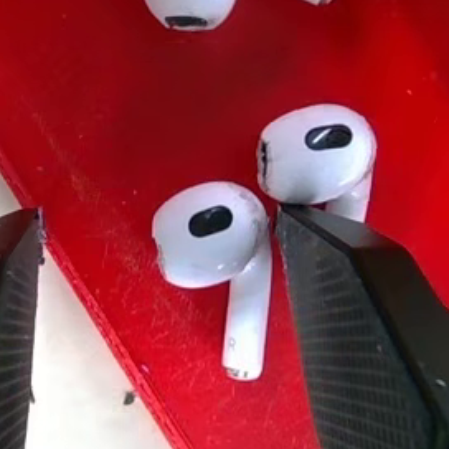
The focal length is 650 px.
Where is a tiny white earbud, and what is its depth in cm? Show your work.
Pixel: (316, 154)
Endpoints: (259, 142), (372, 168)
Size in the image = √((372 − 259)² + (168 − 142)²) = 116 px
Actual size ≈ 1.8 cm
Distance from the camera = focal length × actual size ÷ size in the image = 650 × 1.8 ÷ 116 = 10.1 cm
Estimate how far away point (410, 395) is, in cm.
6.1
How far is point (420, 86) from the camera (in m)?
0.130
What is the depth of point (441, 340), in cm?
6.4
